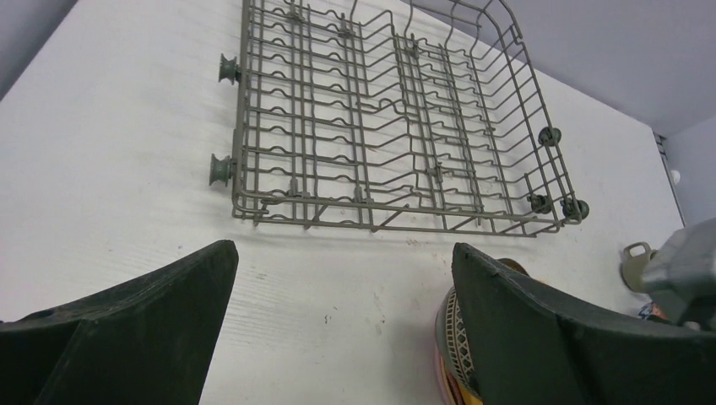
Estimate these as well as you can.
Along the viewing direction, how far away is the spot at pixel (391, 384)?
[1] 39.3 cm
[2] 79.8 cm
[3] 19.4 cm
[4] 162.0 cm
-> [1]
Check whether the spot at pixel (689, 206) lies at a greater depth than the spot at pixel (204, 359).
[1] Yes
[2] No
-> [1]
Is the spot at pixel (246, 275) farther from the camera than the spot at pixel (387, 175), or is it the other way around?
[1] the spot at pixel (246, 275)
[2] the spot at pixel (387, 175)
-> [2]
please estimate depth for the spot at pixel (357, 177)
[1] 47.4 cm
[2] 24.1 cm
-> [1]
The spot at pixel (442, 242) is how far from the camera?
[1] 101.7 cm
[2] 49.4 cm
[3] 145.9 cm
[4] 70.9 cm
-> [2]
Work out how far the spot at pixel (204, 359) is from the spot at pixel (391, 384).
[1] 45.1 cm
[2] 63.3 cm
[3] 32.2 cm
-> [3]
